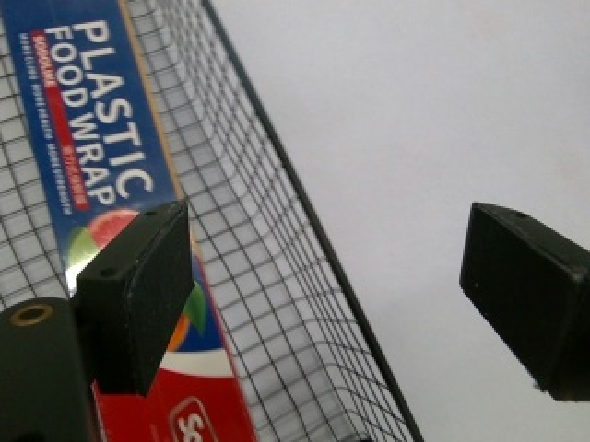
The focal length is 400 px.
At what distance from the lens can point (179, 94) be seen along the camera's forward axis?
24.1 centimetres

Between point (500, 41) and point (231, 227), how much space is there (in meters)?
0.25

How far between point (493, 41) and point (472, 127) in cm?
7.8

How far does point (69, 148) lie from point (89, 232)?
39 millimetres

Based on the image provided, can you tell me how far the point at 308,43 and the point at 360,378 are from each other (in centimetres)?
21.4

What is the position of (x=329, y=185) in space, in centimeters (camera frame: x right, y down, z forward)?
(2.1, -2.2, 25.0)

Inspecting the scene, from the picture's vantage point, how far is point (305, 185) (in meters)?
0.25

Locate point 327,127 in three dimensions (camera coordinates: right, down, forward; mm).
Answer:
(21, -60, 258)

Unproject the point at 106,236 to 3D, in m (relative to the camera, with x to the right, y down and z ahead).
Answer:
(-0.076, 0.006, 0.160)

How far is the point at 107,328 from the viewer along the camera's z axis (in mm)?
69

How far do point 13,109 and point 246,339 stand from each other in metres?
0.18

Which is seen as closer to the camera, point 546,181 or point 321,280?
point 321,280

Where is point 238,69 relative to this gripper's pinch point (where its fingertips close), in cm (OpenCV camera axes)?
(-3.1, -6.4, 5.0)

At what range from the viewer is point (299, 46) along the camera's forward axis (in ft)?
0.88

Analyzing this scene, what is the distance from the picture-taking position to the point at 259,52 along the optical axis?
261 millimetres

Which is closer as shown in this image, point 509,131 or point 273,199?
point 273,199

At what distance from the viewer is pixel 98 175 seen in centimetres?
16.6

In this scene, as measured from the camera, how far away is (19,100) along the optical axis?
220mm

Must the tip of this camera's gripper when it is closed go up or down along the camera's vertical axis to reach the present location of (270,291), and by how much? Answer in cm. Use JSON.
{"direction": "down", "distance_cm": 3.8}

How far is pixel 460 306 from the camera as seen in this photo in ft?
0.81

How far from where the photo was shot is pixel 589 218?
0.28 m

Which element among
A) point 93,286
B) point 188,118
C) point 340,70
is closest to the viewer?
point 93,286

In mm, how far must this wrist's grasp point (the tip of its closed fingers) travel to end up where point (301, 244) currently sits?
122

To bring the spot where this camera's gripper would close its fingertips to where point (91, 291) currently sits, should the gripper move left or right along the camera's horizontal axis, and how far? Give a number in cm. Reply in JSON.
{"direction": "left", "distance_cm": 4.3}

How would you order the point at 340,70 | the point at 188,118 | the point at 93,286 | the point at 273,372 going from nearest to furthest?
the point at 93,286 < the point at 273,372 < the point at 188,118 < the point at 340,70

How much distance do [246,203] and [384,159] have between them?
0.10 metres

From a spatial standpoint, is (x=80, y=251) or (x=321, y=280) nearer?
(x=80, y=251)
